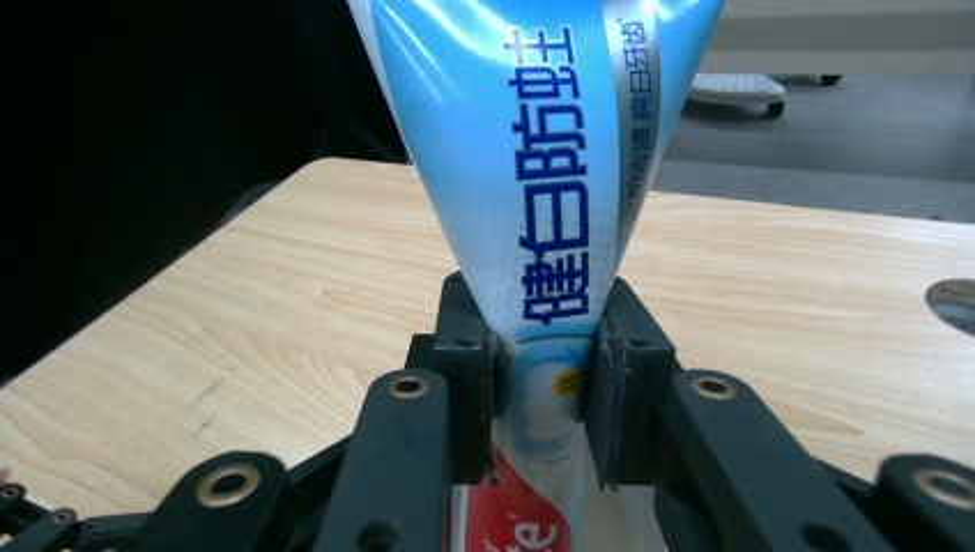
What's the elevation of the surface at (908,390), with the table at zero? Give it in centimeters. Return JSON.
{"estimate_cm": 0.0}
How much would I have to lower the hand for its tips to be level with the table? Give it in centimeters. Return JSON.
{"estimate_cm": 14.7}
